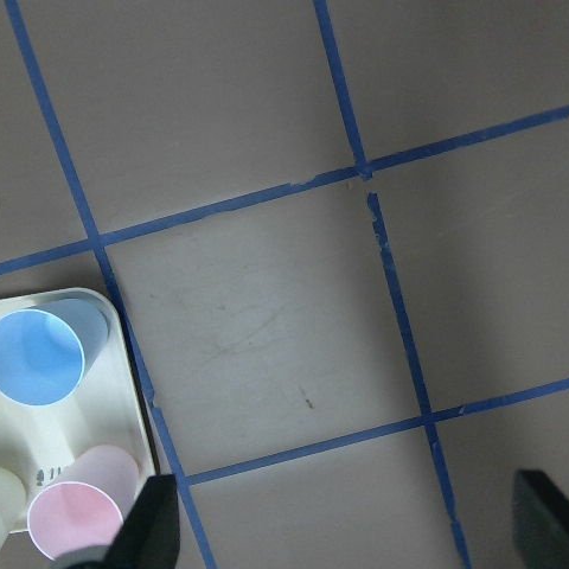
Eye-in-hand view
sideways and vertical correction to aim the gripper at the pink cup at pixel column 78, row 512 (centimeters)? Round it. Write numbers in words. Left: twenty-one centimetres; down: seventeen centimetres
